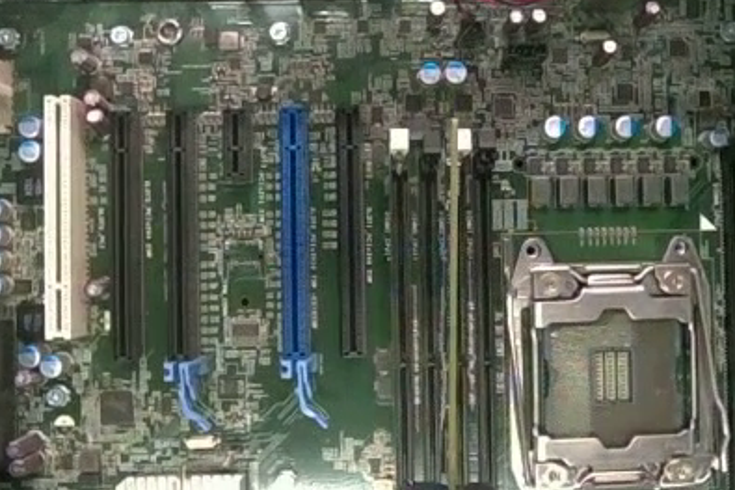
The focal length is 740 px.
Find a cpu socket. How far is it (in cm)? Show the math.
Pixel: (616, 403)
Edges: (511, 375), (716, 373)
Size in the image = sqrt((716 - 511)**2 + (375 - 373)**2) = 205 px
True size ~ 7.8 cm
Depth = focal length * true size / size in the image = 740 * 7.8 / 205 = 28.2 cm
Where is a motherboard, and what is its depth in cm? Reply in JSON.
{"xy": [332, 254], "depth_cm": 27.5}
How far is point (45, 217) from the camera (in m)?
0.257
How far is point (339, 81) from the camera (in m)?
0.277
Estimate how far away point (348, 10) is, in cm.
27.8
